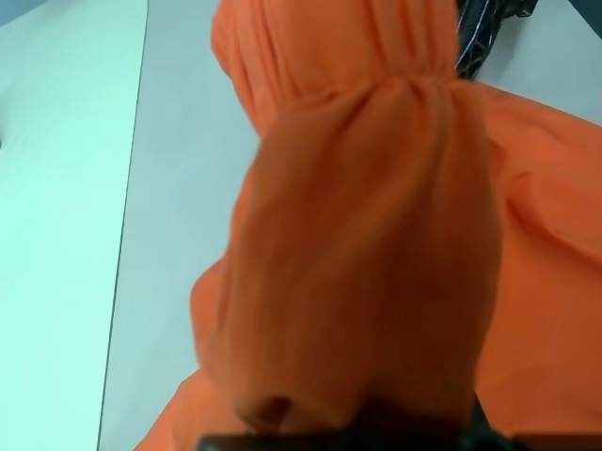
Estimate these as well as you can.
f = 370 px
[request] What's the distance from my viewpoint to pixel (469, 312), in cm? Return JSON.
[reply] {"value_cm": 7.9}
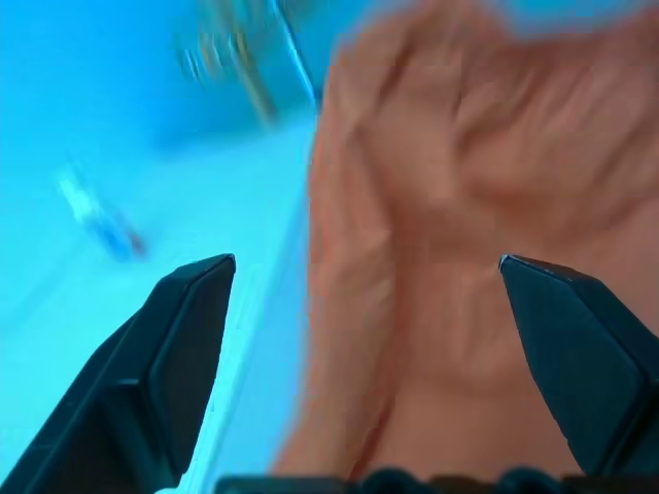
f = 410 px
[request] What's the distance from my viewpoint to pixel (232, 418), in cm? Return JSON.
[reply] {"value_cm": 31.2}
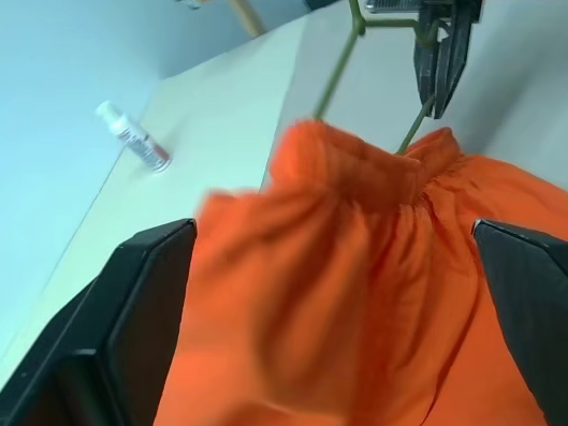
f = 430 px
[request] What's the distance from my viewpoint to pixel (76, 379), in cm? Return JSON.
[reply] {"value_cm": 6.1}
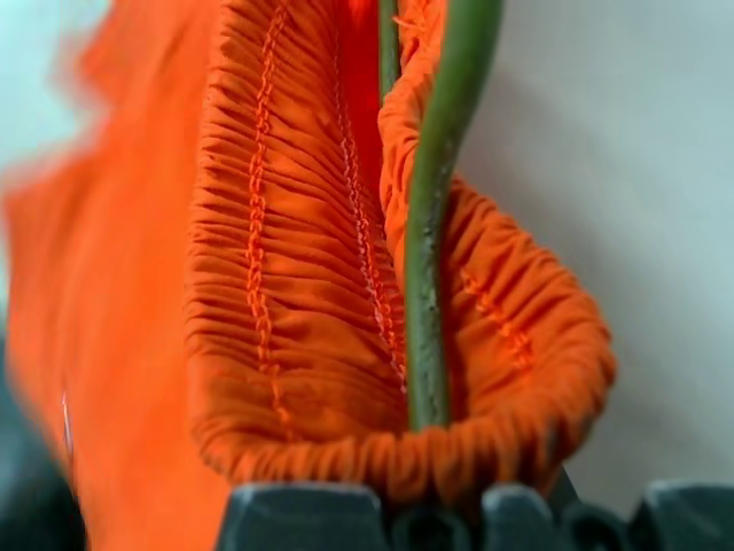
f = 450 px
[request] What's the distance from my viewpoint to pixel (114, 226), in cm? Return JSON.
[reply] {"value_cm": 22.3}
